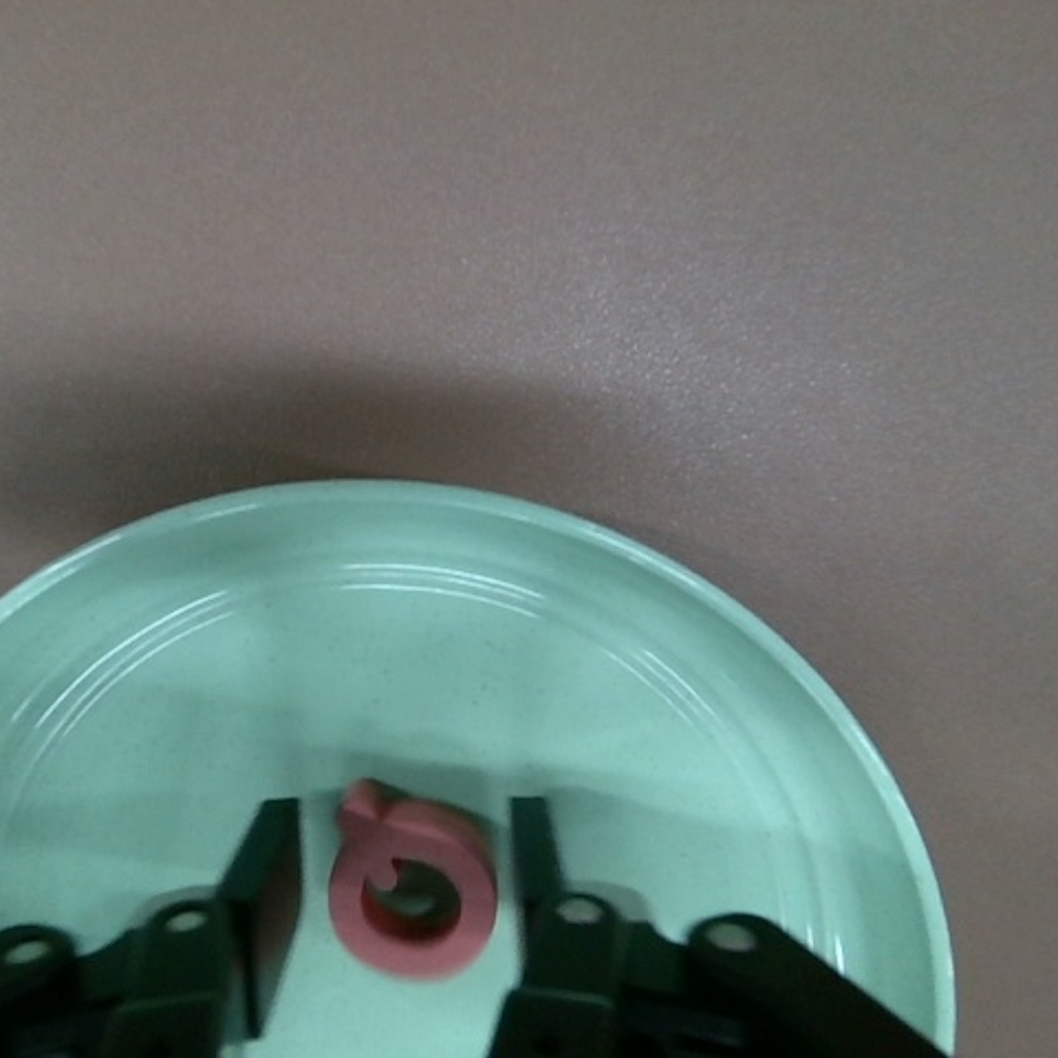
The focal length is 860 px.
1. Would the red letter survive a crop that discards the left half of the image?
no
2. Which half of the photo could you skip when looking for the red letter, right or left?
right
